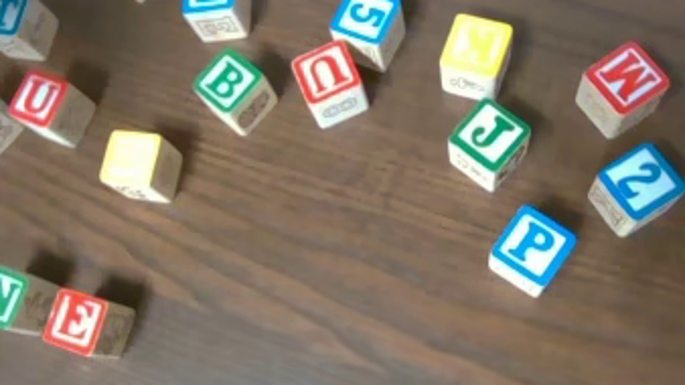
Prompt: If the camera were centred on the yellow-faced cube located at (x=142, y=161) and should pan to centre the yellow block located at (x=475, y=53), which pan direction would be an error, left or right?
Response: left

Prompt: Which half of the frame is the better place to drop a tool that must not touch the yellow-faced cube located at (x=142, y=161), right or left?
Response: right

